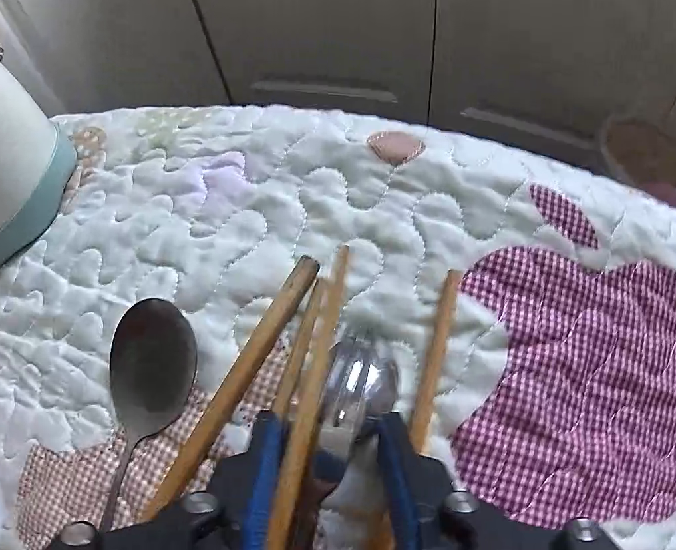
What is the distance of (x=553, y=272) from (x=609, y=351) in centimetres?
3.8

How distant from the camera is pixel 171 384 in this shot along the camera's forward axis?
5.30 inches

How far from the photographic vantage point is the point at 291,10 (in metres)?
0.65

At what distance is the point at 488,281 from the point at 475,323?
18 mm

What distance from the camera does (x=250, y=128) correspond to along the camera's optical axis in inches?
7.69

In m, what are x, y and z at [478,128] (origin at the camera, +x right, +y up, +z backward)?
(0.287, 0.305, -0.772)

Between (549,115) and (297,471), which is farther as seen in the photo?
(549,115)

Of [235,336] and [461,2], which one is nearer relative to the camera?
[235,336]

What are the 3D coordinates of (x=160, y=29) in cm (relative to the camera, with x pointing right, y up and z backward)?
(-31.3, 46.0, -60.5)

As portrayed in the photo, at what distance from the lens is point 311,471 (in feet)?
0.36

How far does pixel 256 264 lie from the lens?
16.1 cm

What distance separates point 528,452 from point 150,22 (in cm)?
78.7

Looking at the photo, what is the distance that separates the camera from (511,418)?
4.93 inches

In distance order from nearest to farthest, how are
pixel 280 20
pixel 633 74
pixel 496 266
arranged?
pixel 496 266, pixel 633 74, pixel 280 20

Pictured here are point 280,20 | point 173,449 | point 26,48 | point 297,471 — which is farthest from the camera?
point 280,20

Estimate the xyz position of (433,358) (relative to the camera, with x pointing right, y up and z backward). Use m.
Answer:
(0.033, -0.028, -0.135)

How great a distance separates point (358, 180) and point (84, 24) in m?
0.57

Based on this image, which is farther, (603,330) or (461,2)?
(461,2)

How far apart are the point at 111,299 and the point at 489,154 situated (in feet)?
0.59

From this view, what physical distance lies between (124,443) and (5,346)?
9.6 cm

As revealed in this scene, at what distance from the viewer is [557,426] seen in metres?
0.12

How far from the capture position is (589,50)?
52.1 centimetres

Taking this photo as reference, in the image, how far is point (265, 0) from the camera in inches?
25.18
